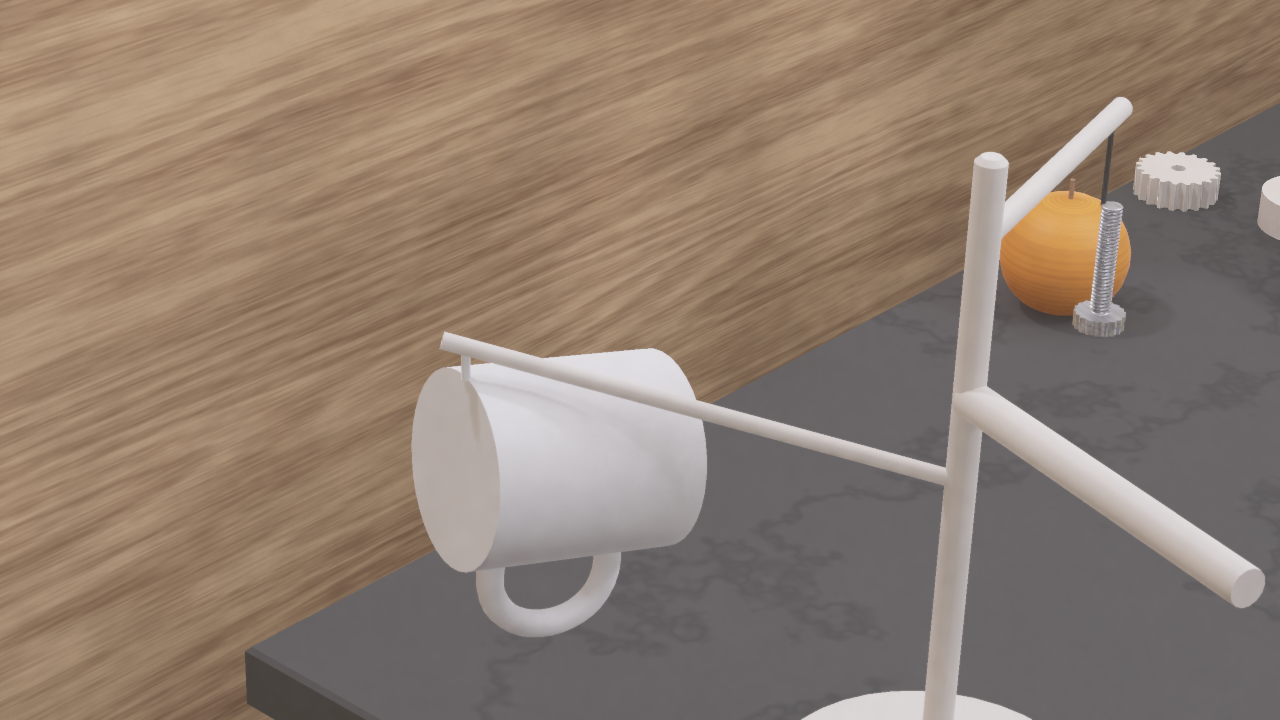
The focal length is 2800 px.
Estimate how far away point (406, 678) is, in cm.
109.7
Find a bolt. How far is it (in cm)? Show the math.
Pixel: (1100, 306)
Edges: (1096, 336), (1113, 202)
Apparent size = sqrt((1113 - 1096)**2 + (336 - 202)**2) = 135 px
Actual size ~ 5.1 cm
Depth = focal length * actual size / apparent size = 2800 * 5.1 / 135 = 105.8 cm
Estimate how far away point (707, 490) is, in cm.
123.5
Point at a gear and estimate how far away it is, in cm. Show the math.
Pixel: (1177, 181)
Edges: (1135, 176), (1218, 186)
Apparent size = sqrt((1218 - 1135)**2 + (186 - 176)**2) = 84 px
Actual size ~ 4.5 cm
Depth = focal length * actual size / apparent size = 2800 * 4.5 / 84 = 150.0 cm
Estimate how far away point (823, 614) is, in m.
1.15
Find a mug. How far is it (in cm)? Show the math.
Pixel: (554, 476)
Edges: (413, 474), (672, 544)
Apparent size = sqrt((672 - 413)**2 + (544 - 474)**2) = 268 px
Actual size ~ 9.4 cm
Depth = focal length * actual size / apparent size = 2800 * 9.4 / 268 = 98.2 cm
